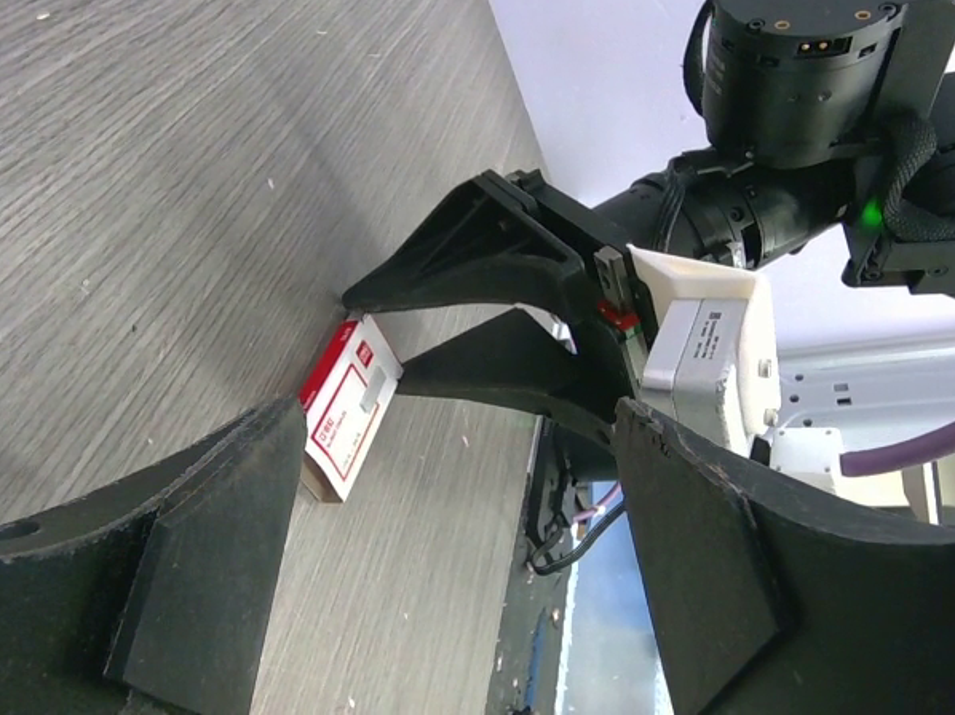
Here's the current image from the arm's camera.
Query: Which side would I find the white-and-red box at pixel 347,395 on relative to my fingers, left or right? Tell me briefly.
Result: Relative to the end effector, the white-and-red box at pixel 347,395 falls on the left.
Query: Teleop check — nudging the hand 4.3 cm forward, would it still be short of the white-and-red box at pixel 347,395?
Result: Yes
